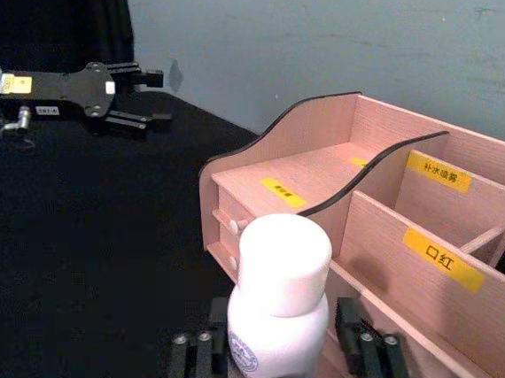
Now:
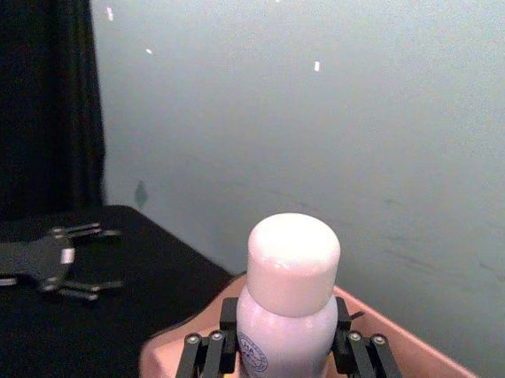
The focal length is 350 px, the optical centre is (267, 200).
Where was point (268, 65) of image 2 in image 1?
out of view
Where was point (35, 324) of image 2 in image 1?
[86, 179]
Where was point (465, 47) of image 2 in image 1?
out of view
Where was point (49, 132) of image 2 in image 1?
[71, 8]
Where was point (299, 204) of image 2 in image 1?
[360, 42]
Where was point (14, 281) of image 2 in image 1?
[57, 110]
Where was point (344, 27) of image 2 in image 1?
out of view
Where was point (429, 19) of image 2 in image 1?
out of view
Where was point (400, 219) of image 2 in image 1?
[495, 31]
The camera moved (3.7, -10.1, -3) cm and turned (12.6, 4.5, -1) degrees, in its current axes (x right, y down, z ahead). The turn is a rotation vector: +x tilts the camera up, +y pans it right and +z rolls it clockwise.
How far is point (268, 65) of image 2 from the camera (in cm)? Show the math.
Same point in image 1: out of view, so can't triangulate
Estimated depth ≈ 49.6 cm
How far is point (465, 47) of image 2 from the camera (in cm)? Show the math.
Same point in image 1: out of view, so can't triangulate
Estimated depth ≈ 32.1 cm
